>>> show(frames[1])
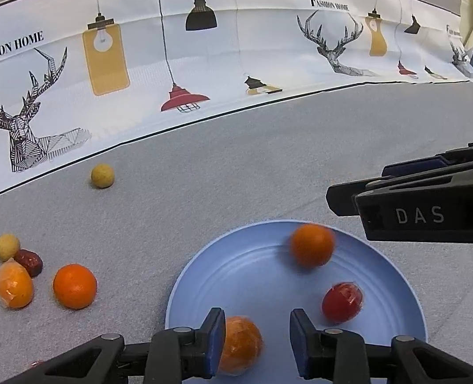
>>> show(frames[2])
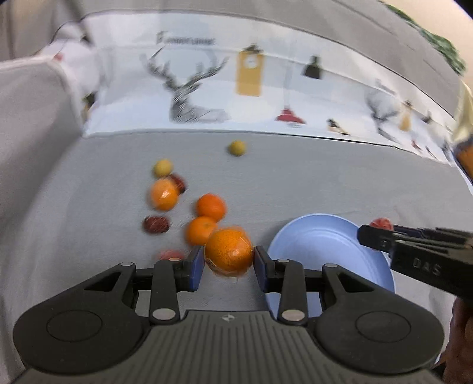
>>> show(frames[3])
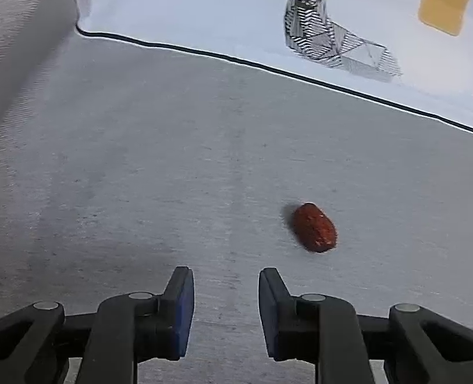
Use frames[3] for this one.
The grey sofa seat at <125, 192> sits 25.2 cm from the camera.
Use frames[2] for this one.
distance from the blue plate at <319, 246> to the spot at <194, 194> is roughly 19.0 cm
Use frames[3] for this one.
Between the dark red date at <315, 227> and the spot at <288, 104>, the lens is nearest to the dark red date at <315, 227>.
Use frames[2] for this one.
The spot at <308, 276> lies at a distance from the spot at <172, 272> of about 6.1 cm.
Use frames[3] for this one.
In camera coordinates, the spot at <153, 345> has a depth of 10.0 cm.
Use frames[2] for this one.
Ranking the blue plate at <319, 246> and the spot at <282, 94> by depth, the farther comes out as the spot at <282, 94>.
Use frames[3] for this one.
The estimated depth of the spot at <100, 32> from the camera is 30.9 cm.
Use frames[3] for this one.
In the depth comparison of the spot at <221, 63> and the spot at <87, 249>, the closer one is the spot at <87, 249>.
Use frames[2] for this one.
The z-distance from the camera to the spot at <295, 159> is 40.2 cm.
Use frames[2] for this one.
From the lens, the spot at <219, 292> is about 22.6 cm away.
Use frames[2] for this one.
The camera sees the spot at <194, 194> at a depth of 31.0 cm.
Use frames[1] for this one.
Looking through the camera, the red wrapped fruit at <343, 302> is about 23.0 cm away.
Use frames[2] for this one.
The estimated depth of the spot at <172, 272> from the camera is 8.8 cm.
